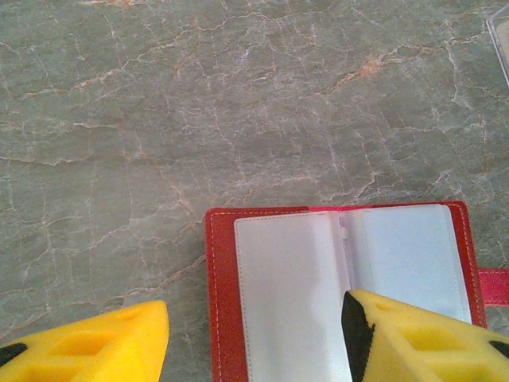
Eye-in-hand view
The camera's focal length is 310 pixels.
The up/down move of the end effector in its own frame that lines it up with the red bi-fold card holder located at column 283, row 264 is 3 cm down.
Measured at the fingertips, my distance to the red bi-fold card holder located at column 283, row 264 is 7 cm.
